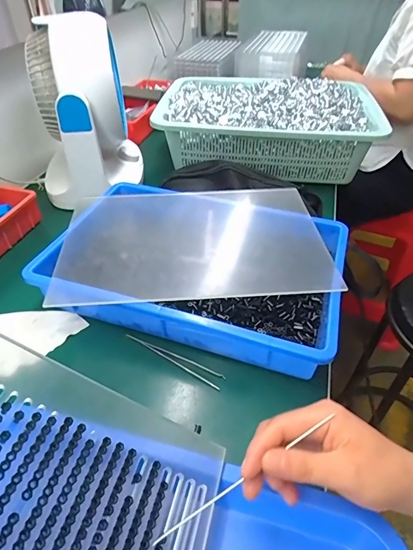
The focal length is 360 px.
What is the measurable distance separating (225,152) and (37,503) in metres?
0.61

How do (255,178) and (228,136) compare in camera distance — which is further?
(228,136)

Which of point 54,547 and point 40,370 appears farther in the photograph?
point 40,370

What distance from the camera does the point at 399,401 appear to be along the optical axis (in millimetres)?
1248

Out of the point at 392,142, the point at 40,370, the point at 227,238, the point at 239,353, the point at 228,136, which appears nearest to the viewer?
the point at 40,370

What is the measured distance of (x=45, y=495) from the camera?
0.769ft

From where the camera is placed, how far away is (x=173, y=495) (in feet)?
0.89

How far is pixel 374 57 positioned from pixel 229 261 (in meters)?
0.87

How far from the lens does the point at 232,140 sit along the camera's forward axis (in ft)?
2.18

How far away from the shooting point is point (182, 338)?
426 mm

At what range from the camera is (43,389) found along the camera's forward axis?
27.3cm

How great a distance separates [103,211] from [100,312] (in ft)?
0.53

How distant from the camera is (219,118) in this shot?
68.7 centimetres

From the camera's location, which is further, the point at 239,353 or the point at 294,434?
the point at 239,353

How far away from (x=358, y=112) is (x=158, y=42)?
706 millimetres

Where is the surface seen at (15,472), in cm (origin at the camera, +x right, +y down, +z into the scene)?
(-12.3, 12.7, 23.4)

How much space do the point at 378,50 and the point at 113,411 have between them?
3.678 ft

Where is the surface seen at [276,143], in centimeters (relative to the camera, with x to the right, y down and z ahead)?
(12.5, -23.7, 65.5)

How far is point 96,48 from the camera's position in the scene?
0.54m

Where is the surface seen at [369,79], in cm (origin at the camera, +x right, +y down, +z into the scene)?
(45.5, -54.7, 101.7)

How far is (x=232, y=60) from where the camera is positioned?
3.602ft

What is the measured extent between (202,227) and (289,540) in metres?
0.38

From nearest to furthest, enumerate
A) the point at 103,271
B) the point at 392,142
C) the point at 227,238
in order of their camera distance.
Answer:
the point at 103,271, the point at 227,238, the point at 392,142
